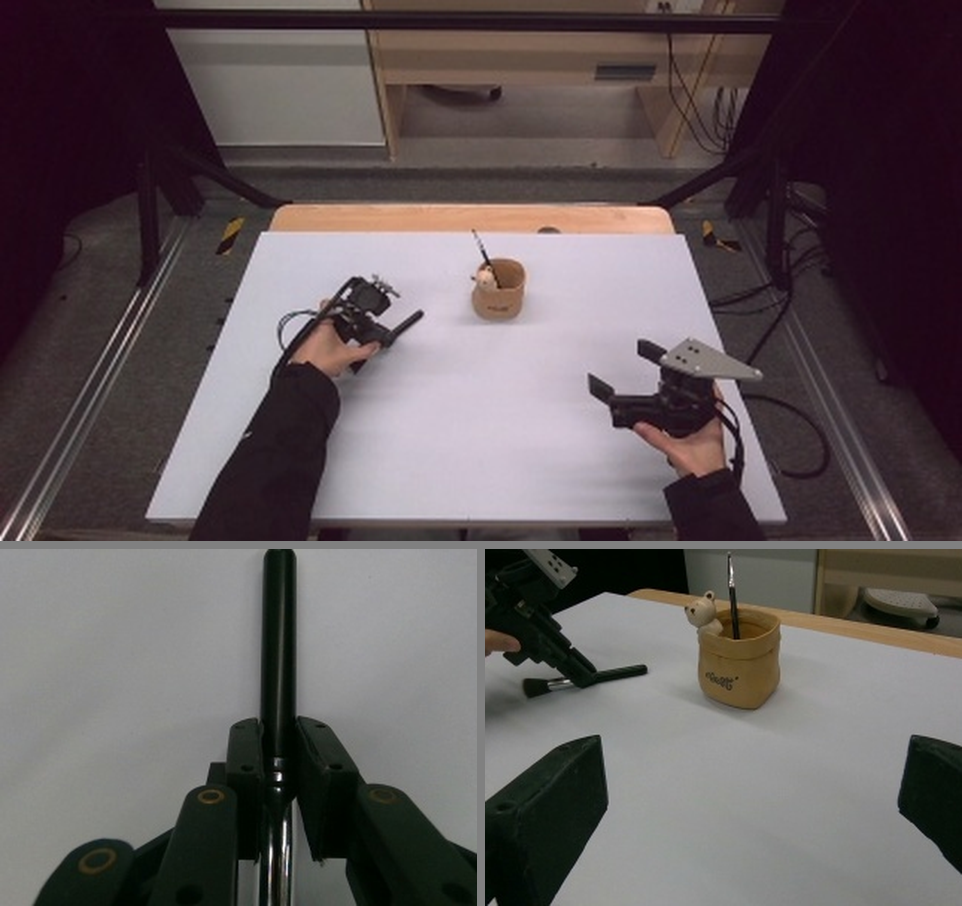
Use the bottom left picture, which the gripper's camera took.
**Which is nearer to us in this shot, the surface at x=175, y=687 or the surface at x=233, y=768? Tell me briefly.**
Should be the surface at x=233, y=768.

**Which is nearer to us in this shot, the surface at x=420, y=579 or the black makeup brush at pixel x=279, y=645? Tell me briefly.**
Should be the black makeup brush at pixel x=279, y=645.

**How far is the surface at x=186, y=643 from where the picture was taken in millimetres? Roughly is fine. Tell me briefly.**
Maybe 117 millimetres.

